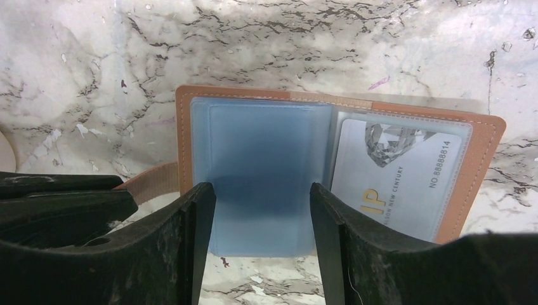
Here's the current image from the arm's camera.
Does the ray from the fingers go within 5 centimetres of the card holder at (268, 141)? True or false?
true

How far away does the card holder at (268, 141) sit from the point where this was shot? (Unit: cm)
14.3 centimetres

